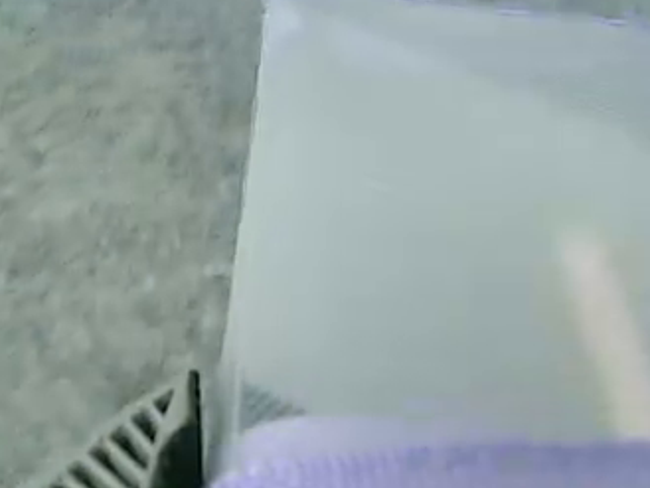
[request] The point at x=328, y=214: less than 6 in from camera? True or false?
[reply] false
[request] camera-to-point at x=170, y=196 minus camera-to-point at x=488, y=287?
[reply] 1.8 in
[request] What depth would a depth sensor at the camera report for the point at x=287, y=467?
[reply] 3.8 in
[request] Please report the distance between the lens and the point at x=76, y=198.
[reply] 9.9 in
